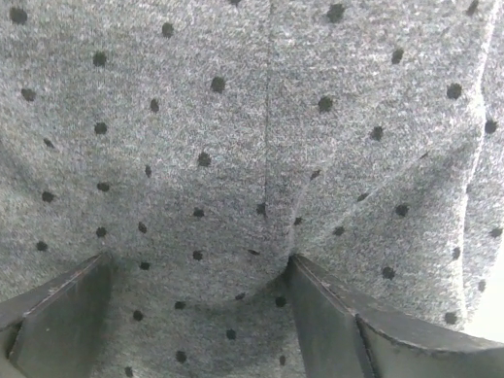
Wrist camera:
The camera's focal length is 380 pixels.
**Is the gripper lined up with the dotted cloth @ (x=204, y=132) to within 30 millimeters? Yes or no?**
no

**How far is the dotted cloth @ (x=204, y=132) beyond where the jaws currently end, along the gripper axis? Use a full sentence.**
In the pointing direction, the distance still to close between the jaws and the dotted cloth @ (x=204, y=132) is 1.3 centimeters.

